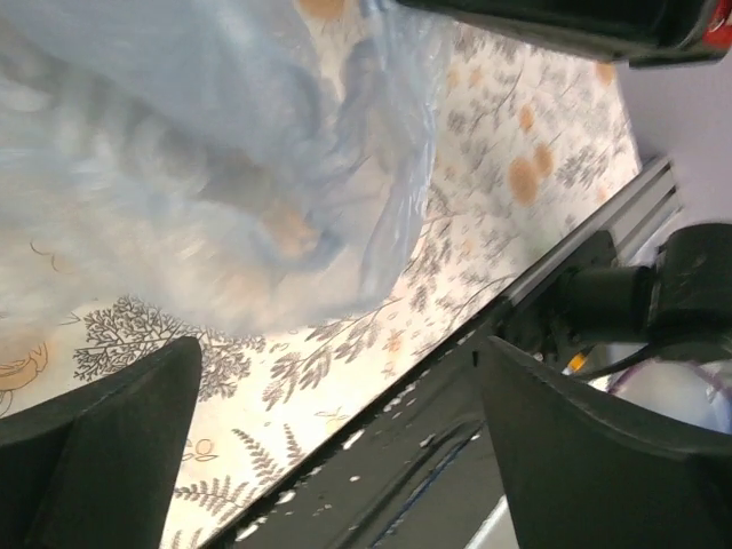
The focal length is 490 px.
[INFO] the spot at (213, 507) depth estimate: 9 in
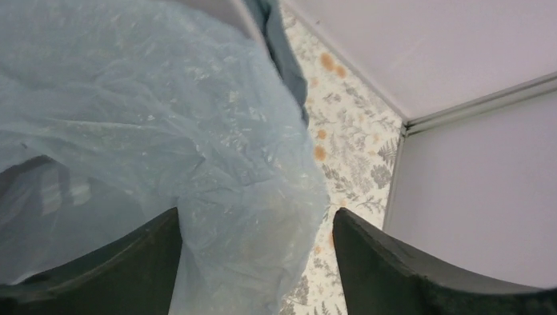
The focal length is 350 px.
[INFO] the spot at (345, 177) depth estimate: 26 in
